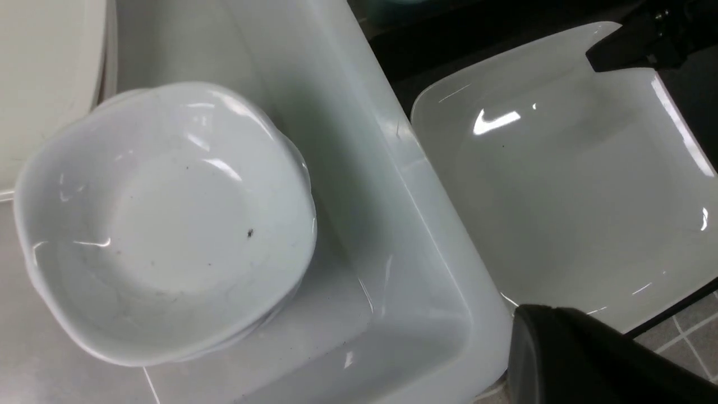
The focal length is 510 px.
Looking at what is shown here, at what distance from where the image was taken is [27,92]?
332mm

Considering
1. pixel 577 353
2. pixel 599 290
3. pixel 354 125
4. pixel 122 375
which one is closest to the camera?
pixel 577 353

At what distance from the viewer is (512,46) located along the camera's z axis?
0.443 meters

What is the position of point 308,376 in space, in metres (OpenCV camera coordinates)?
(-0.036, 0.115, 0.349)

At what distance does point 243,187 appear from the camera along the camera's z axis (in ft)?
0.870

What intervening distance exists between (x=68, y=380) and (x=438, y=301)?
0.798ft

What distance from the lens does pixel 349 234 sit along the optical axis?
0.360m

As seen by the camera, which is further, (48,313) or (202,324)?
(48,313)

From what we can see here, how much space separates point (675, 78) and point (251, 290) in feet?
1.390

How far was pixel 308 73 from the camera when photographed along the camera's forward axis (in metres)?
0.299

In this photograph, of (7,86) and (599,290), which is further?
(599,290)

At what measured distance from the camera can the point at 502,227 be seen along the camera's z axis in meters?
0.397

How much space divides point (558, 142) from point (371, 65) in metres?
0.230

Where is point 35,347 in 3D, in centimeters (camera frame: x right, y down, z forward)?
(-20.9, 8.9, 32.6)

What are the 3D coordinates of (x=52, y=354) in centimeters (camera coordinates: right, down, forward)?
(-19.8, 9.4, 32.7)

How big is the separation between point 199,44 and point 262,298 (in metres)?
0.247

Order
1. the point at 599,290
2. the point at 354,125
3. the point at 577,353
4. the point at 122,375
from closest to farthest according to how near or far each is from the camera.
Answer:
the point at 577,353 < the point at 354,125 < the point at 122,375 < the point at 599,290

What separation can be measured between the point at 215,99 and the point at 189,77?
6.13 inches

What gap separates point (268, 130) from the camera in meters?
0.252

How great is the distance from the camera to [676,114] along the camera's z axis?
44.8 cm

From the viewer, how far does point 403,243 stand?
279 mm

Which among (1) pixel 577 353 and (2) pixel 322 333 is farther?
(2) pixel 322 333

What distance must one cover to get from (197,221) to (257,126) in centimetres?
5.9
